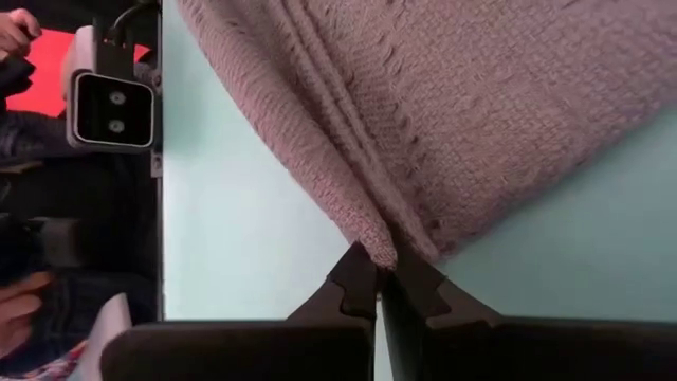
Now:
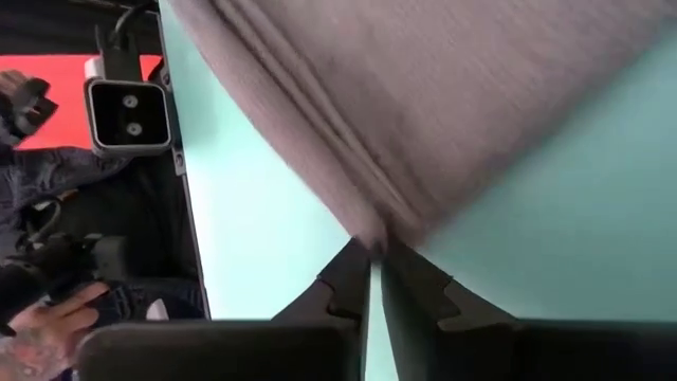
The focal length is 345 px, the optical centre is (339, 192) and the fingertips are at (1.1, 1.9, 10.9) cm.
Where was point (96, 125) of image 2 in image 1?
[78, 117]
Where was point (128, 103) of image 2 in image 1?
[115, 99]
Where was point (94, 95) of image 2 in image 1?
[81, 87]
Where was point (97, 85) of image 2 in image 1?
[85, 77]
